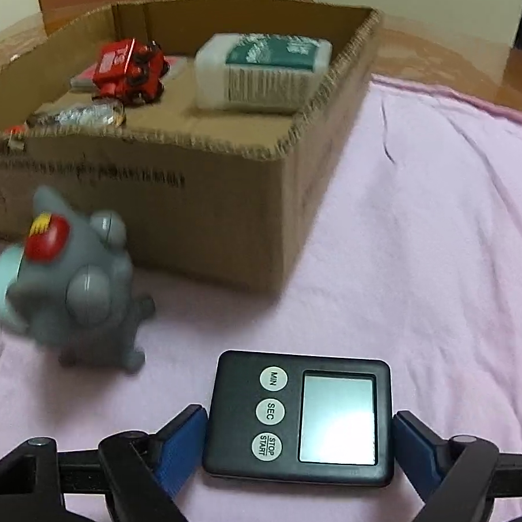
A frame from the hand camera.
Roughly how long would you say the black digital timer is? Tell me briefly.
Around 5.9 cm long.
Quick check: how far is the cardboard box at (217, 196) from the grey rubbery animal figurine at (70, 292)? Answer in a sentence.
I get 6.1 cm.
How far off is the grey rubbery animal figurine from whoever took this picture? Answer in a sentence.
The grey rubbery animal figurine sits about 12.4 cm away.
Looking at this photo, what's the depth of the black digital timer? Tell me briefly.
13.5 cm, roughly.
